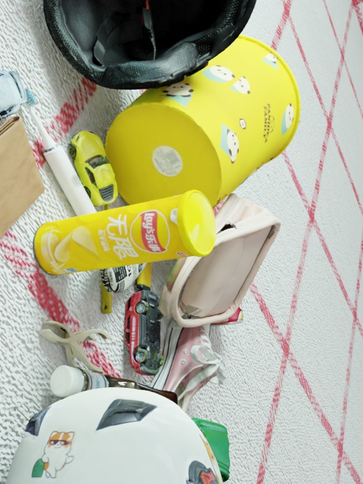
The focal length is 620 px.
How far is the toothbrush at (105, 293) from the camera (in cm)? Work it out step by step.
Edges: (108, 206), (105, 313)
Actual span parallel to the image plane ≈ 15.0 cm
Span in the image = sqrt((108 - 105)^2 + (313 - 206)^2) = 107 px
Depth = focal length * actual span / span in the image = 620 * 15.0 / 107 = 86.9 cm
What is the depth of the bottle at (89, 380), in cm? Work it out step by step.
Edges: (50, 388), (176, 393)
Actual span parallel to the image plane ≈ 15.8 cm
Span in the image = sqrt((176 - 50)^2 + (393 - 388)^2) = 126 px
Depth = focal length * actual span / span in the image = 620 * 15.8 / 126 = 77.7 cm
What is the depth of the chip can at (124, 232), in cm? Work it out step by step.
Edges: (33, 244), (214, 221)
Actual span parallel to the image plane ≈ 21.0 cm
Span in the image = sqrt((214 - 33)^2 + (244 - 221)^2) = 182 px
Depth = focal length * actual span / span in the image = 620 * 21.0 / 182 = 71.5 cm
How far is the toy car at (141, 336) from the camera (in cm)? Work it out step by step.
Edges: (142, 285), (144, 375)
Actual span parallel to the image plane ≈ 12.7 cm
Span in the image = sqrt((144 - 142)^2 + (375 - 285)^2) = 90 px
Depth = focal length * actual span / span in the image = 620 * 12.7 / 90 = 87.5 cm
